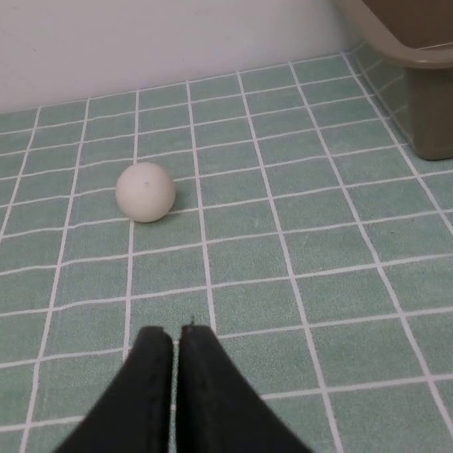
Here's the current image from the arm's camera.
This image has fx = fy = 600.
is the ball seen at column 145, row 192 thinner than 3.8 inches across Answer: Yep
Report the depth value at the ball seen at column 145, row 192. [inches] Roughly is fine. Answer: 15
